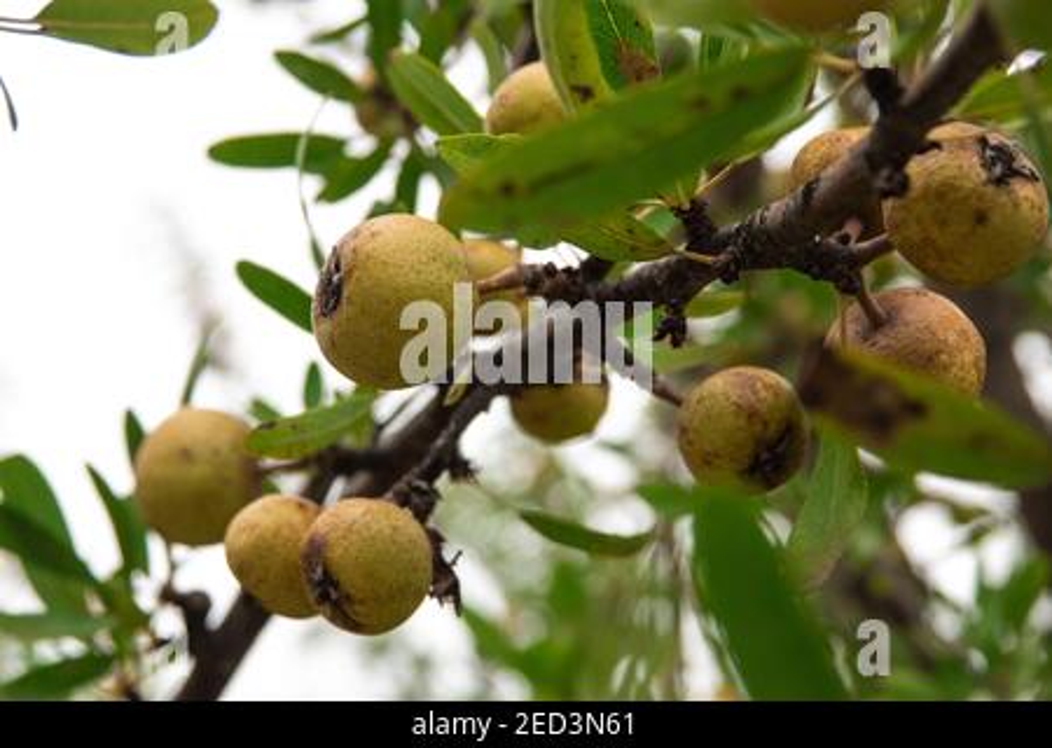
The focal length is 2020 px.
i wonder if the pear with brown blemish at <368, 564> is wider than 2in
No

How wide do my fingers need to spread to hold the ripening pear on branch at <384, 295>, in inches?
1.1in

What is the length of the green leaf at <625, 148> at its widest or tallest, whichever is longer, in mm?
56mm

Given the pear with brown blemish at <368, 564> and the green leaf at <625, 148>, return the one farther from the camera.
The pear with brown blemish

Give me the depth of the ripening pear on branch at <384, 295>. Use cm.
34.2cm

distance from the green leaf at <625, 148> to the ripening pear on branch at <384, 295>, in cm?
6.7cm

